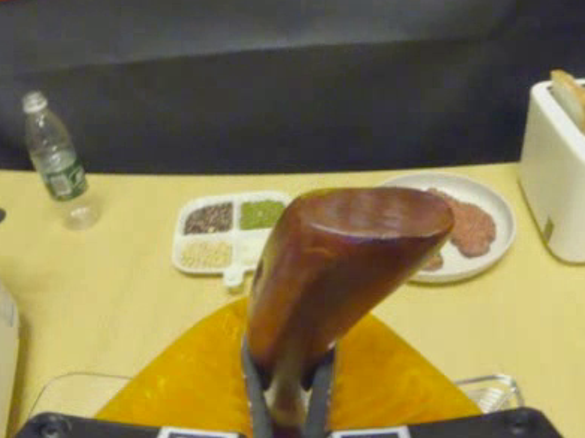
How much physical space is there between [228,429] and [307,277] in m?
0.04

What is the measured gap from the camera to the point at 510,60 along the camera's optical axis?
700 mm

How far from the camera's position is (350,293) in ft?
0.29

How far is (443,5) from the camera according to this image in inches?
25.69

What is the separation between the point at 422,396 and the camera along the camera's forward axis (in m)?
0.10

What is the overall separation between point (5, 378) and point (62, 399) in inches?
2.64

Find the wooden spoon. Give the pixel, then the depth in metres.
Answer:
(338, 265), 0.083 metres

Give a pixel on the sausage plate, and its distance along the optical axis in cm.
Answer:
(475,226), 58.7 cm

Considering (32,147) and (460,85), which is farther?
(460,85)

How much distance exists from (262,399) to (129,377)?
0.44 meters

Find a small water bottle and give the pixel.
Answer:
(54, 157)

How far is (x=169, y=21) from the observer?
699mm

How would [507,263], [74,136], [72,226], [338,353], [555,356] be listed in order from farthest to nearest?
[74,136], [72,226], [507,263], [555,356], [338,353]

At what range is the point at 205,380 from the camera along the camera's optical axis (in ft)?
0.35

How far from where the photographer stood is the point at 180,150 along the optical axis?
2.766 ft

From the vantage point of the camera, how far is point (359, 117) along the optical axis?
78.3 centimetres

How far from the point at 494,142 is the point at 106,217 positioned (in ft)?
2.20

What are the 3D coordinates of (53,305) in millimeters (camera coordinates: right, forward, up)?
(-302, 562, -143)

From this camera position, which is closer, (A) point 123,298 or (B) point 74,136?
(A) point 123,298

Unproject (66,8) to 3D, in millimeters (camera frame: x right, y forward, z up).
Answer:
(-393, 682, 389)
